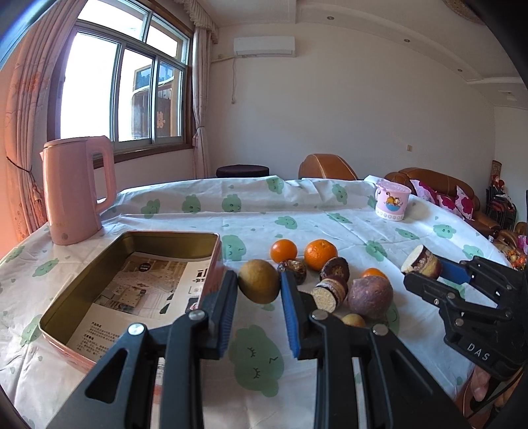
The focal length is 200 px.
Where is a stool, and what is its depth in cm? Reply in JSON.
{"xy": [241, 170], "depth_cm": 210.2}
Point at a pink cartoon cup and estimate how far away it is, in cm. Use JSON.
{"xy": [391, 195], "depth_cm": 41.3}
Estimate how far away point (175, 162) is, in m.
1.889
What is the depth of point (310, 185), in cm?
50.5
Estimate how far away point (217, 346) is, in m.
0.066
